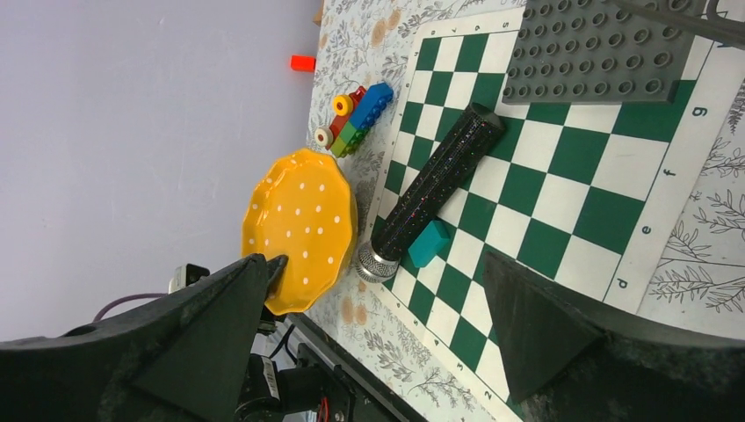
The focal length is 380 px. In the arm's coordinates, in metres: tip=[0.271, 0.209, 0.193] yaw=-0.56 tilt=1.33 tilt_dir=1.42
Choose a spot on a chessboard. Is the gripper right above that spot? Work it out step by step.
Chessboard: at (573, 197)
Spot straight below the gripper: (620, 275)
Gap right in the picture ≈ -0.024 m
Gap up in the picture ≈ 0.058 m
Picture right, in the arm's axes = (cos(yaw), sin(yaw)) = (cos(-0.56), sin(-0.56)) = (0.847, -0.531)
Picture up, in the arm's axes = (-sin(yaw), cos(yaw)) = (0.531, 0.847)
Move = gap right · picture right + gap up · picture up = -0.024 · (0.847, -0.531) + 0.058 · (0.531, 0.847) = (0.010, 0.062) m
Target = tip + move = (0.271, 0.209) + (0.010, 0.062) = (0.281, 0.271) m
Length of the move = √(0.010² + 0.062²) = 0.063 m
Lined up (within 0.02 m)? 0.063 ≥ 0.02, so no
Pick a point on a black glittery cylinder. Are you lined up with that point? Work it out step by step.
Black glittery cylinder: at (474, 134)
Spot straight below the gripper: (620, 275)
Gap right in the picture ≈ -0.084 m
Gap up in the picture ≈ 0.123 m
Picture right, in the arm's axes = (cos(yaw), sin(yaw)) = (cos(-0.56), sin(-0.56)) = (0.847, -0.531)
Picture up, in the arm's axes = (-sin(yaw), cos(yaw)) = (0.531, 0.847)
Move = gap right · picture right + gap up · picture up = -0.084 · (0.847, -0.531) + 0.123 · (0.531, 0.847) = (-0.006, 0.149) m
Target = tip + move = (0.271, 0.209) + (-0.006, 0.149) = (0.265, 0.358) m
Length of the move = √((-0.006)² + 0.149²) = 0.149 m
Lined up (within 0.02 m)? 0.149 ≥ 0.02, so no
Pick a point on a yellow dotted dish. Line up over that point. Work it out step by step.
Yellow dotted dish: at (301, 214)
Spot straight below the gripper: (620, 275)
Gap right in the picture ≈ -0.308 m
Gap up in the picture ≈ 0.089 m
Picture right, in the arm's axes = (cos(yaw), sin(yaw)) = (cos(-0.56), sin(-0.56)) = (0.847, -0.531)
Picture up, in the arm's axes = (-sin(yaw), cos(yaw)) = (0.531, 0.847)
Move = gap right · picture right + gap up · picture up = -0.308 · (0.847, -0.531) + 0.089 · (0.531, 0.847) = (-0.214, 0.239) m
Target = tip + move = (0.271, 0.209) + (-0.214, 0.239) = (0.057, 0.448) m
Length of the move = √((-0.214)² + 0.239²) = 0.321 m
Lined up before the move (within 0.02 m)? 0.321 ≥ 0.02, so no
